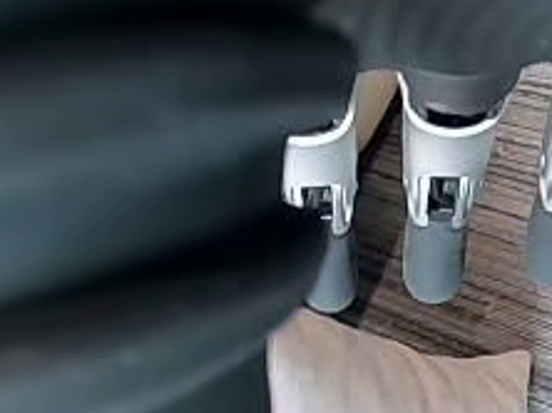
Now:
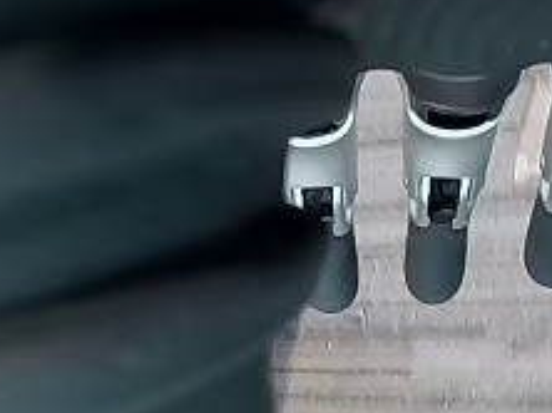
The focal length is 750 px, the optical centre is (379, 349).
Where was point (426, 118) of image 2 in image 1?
on the gripper
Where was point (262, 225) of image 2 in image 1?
on the gripper
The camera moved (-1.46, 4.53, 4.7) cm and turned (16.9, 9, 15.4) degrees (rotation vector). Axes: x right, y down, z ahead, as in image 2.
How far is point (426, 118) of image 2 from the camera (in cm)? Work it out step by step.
Match in image 1: it moves with the camera, so can't triangulate
Depth by eye ≈ 14.9 cm
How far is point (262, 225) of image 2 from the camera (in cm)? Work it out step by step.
Match in image 1: it moves with the camera, so can't triangulate
Depth by eye ≈ 5.9 cm
